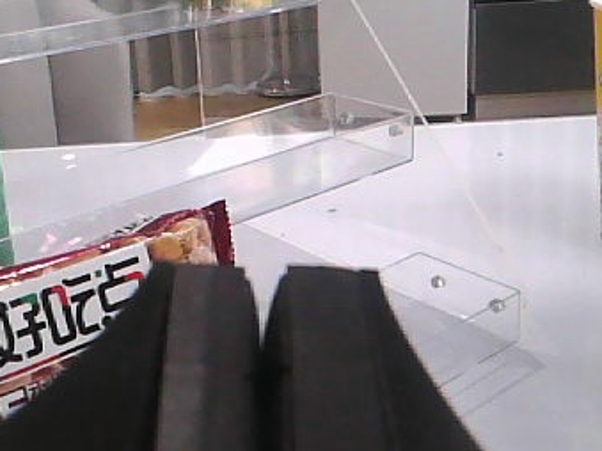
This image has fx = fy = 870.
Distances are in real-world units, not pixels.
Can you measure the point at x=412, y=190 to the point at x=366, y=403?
69.4 cm
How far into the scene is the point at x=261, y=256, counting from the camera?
66.2 cm
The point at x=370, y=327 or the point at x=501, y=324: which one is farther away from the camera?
the point at x=501, y=324
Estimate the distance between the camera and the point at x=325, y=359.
9.3 cm
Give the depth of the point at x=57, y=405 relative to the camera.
8.2 cm
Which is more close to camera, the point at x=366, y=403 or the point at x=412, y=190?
the point at x=366, y=403
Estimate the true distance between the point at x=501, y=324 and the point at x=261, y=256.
19.2 cm
